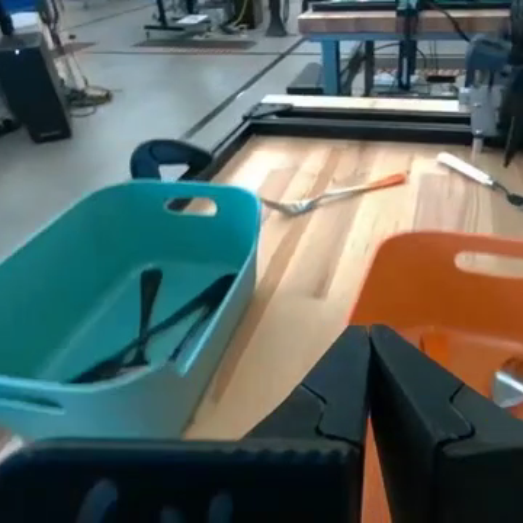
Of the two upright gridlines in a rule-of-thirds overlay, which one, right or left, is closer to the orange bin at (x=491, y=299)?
right
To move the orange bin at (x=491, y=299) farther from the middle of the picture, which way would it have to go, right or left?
right
